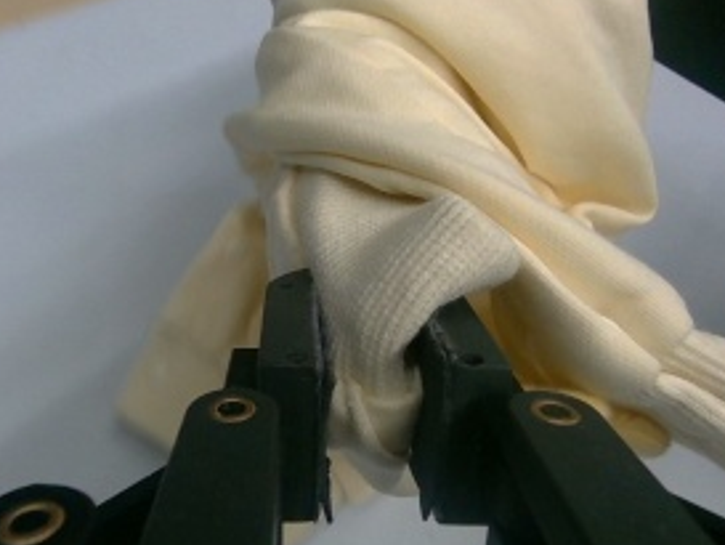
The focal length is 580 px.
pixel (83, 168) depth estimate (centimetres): 27.3
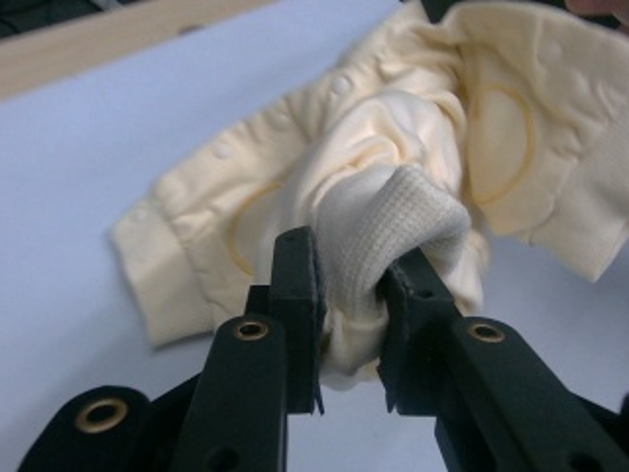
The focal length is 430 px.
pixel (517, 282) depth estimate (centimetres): 31.3
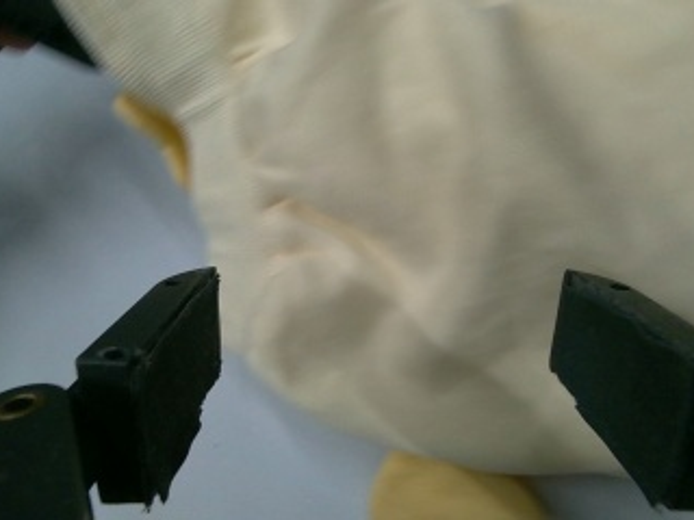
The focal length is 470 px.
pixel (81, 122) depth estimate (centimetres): 30.3
